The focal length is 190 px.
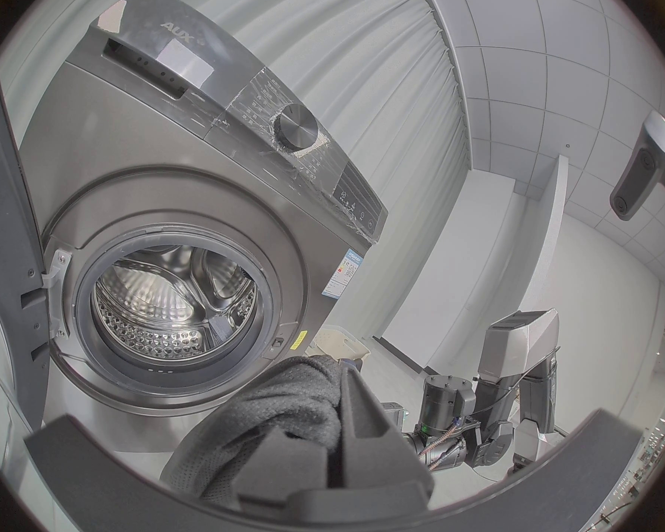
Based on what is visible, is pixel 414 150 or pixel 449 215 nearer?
pixel 414 150

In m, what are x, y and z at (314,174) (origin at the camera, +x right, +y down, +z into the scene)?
(-0.027, -0.136, 0.269)

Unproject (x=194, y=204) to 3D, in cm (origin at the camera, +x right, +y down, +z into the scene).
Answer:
(-16.9, -7.5, 19.9)

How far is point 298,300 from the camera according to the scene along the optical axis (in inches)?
15.08

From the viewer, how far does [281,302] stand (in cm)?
36.4

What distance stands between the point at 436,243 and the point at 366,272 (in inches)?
57.49

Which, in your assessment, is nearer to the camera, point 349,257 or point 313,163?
point 313,163

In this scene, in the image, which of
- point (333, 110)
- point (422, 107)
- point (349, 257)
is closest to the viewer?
point (349, 257)

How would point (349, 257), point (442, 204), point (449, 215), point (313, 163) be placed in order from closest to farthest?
point (313, 163) < point (349, 257) < point (442, 204) < point (449, 215)

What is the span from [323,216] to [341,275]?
0.500 ft

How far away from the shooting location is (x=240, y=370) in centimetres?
35.2

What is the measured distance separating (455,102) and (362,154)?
1602 mm

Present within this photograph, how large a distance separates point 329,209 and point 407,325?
93.75 inches

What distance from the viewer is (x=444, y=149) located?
1.618 metres

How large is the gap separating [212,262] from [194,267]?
0.182 feet

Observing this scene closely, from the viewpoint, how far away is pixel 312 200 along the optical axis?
293mm

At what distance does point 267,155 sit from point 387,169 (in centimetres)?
118.5

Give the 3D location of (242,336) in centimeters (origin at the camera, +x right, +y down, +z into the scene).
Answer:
(-19.5, 15.4, 38.5)

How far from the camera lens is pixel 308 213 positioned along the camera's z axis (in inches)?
11.89

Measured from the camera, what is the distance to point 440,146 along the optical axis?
1540 mm

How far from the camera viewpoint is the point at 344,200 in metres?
0.331

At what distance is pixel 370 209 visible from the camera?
0.393 m

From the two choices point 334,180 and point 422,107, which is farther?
point 422,107
